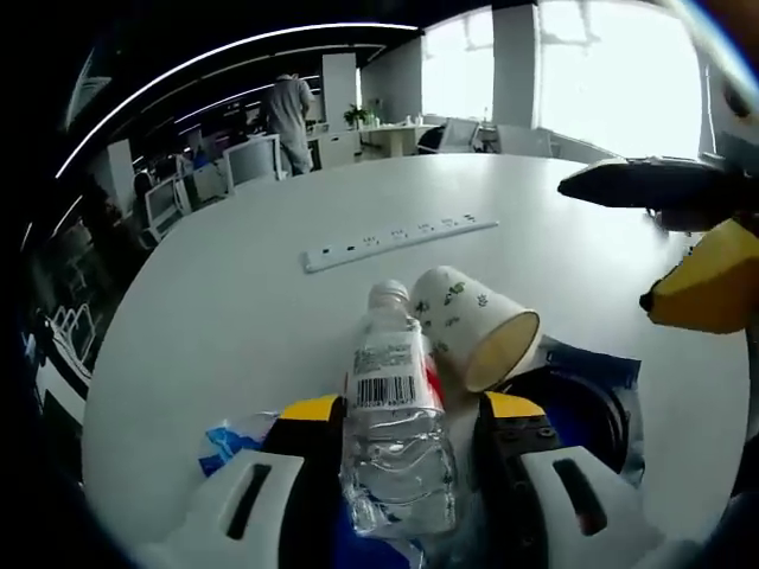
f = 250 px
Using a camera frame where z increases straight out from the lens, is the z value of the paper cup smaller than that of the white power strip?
yes

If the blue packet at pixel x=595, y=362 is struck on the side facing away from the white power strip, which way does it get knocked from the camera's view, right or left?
left

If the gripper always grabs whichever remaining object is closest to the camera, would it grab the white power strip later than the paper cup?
yes

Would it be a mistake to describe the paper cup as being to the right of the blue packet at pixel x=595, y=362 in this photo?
yes

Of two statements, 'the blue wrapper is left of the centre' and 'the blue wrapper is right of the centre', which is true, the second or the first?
the first

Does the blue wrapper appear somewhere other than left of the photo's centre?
no

